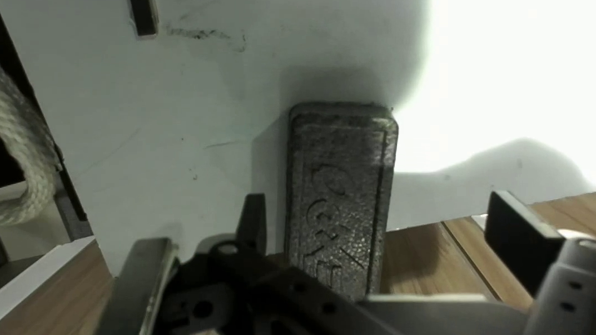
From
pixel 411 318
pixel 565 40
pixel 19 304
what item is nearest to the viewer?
pixel 411 318

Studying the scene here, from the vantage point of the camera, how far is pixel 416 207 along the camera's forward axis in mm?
226

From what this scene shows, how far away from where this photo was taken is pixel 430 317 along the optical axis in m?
0.089

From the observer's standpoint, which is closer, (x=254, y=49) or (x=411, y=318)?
(x=411, y=318)

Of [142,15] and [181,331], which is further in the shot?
[142,15]

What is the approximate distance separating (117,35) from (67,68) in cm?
3.4

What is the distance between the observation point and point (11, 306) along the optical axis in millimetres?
959

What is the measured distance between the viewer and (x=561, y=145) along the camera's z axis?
209 mm

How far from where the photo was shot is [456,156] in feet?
0.707

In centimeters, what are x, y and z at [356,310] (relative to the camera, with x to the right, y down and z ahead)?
(1.2, 2.8, 8.1)

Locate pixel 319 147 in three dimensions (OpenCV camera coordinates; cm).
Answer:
(1.0, -0.9, 18.9)

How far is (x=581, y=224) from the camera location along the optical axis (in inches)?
26.28

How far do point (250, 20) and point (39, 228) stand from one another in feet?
4.739

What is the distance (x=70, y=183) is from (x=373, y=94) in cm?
18.4

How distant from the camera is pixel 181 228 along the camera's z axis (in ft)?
0.792

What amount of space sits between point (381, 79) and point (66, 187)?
193 millimetres

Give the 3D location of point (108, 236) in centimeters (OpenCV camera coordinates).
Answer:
(-11.4, 4.1, 24.7)

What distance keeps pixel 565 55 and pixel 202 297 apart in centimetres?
19.8

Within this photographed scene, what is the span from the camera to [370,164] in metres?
0.188

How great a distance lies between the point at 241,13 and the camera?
0.203m

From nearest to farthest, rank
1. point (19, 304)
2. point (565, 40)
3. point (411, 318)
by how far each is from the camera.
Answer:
1. point (411, 318)
2. point (565, 40)
3. point (19, 304)

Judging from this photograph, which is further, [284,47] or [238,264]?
[284,47]

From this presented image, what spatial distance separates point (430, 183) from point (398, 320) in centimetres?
15.0
